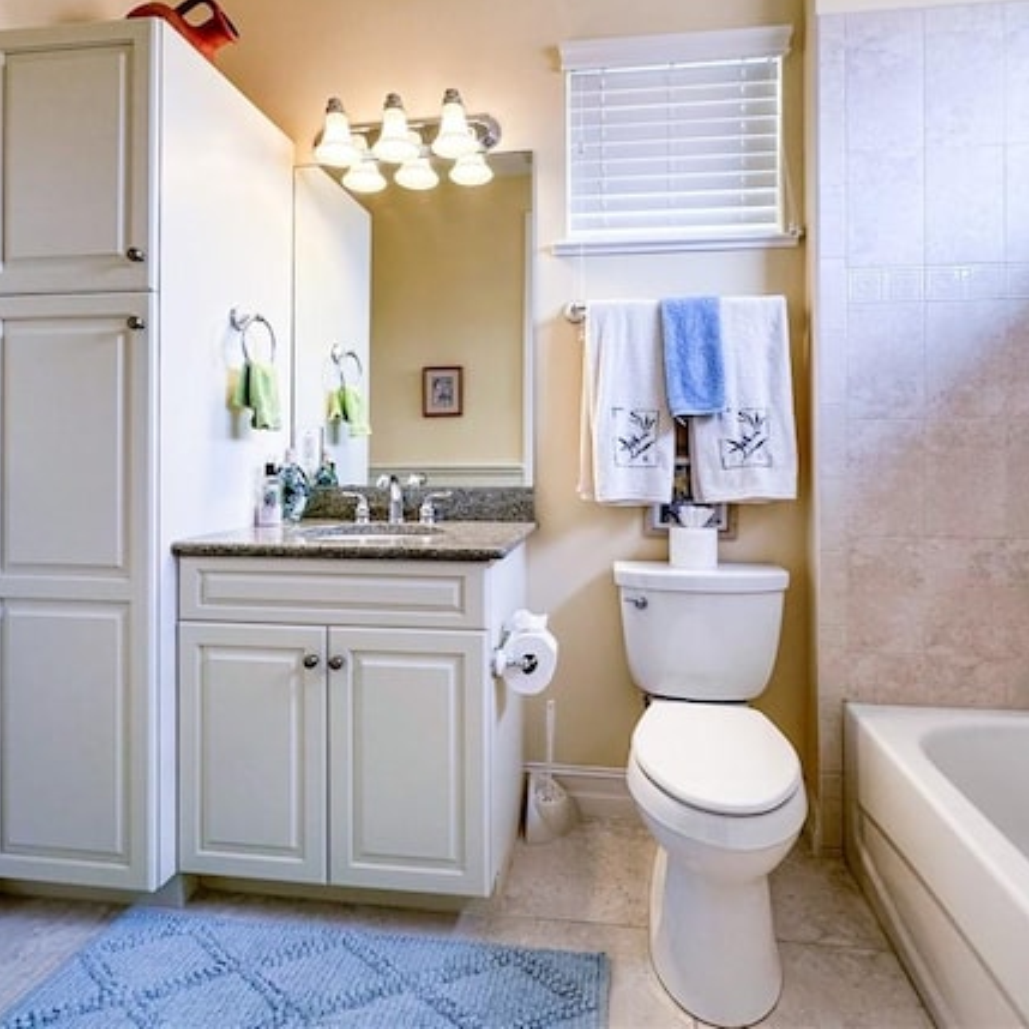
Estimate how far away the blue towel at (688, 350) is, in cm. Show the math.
Edge pixels: (689, 297), (696, 417)
True size ≈ 32.0 cm
Apparent size = √((696 − 689)² + (417 − 297)²) = 120 px
Focal length ≈ 710 px
Depth = focal length × true size / apparent size = 710 × 32.0 / 120 = 189.3 cm
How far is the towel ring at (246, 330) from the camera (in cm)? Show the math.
Edge pixels: (250, 311), (250, 362)
True size ≈ 13.7 cm
Apparent size = 362 − 311 = 51 px
Depth = focal length × true size / apparent size = 710 × 13.7 / 51 = 190.7 cm
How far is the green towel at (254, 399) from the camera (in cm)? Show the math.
Edge pixels: (254, 360), (254, 429)
True size ≈ 17.9 cm
Apparent size = 429 − 360 = 69 px
Depth = focal length × true size / apparent size = 710 × 17.9 / 69 = 184.2 cm
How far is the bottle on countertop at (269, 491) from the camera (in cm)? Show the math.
Edge pixels: (269, 462), (269, 527)
True size ≈ 18.4 cm
Apparent size = 527 − 462 = 65 px
Depth = focal length × true size / apparent size = 710 × 18.4 / 65 = 201.0 cm
